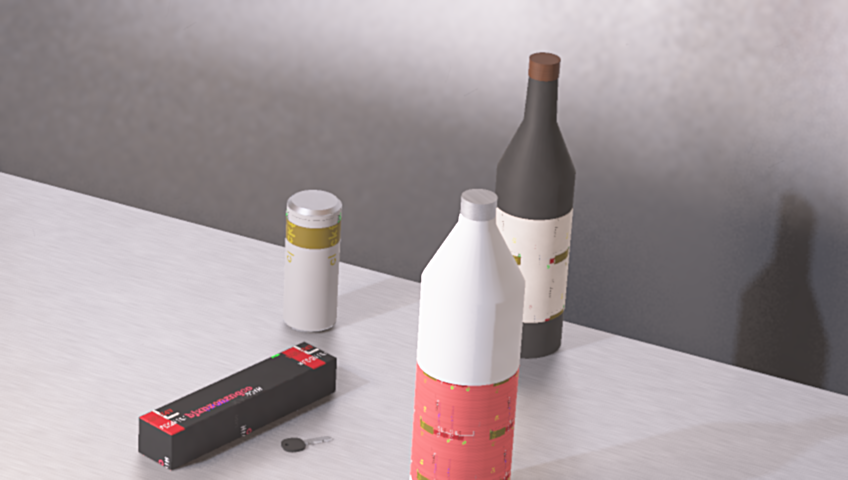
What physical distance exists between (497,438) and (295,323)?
1.354 feet

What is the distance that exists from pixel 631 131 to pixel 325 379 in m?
0.532

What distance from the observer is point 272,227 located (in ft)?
10.893

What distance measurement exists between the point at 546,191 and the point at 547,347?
0.562 feet

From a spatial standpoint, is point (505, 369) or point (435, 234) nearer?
point (505, 369)

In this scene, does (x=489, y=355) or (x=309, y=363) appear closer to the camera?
(x=489, y=355)

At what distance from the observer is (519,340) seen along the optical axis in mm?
2457

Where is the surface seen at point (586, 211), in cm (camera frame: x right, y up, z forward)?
(17.6, 3.1, 313.0)

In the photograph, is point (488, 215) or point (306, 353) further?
point (306, 353)

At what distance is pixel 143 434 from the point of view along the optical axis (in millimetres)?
2601

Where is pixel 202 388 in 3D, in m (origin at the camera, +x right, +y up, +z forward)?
(-0.203, -0.136, 2.650)

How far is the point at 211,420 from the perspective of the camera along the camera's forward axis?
2608mm

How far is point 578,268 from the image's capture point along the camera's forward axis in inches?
124.51

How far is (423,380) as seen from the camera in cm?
246.5

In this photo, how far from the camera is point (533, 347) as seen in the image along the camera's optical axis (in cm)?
281.0

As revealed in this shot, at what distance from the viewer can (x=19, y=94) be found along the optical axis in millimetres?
3405

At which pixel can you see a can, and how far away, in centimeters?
(312, 261), 279.9 centimeters

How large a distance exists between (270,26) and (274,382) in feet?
2.169
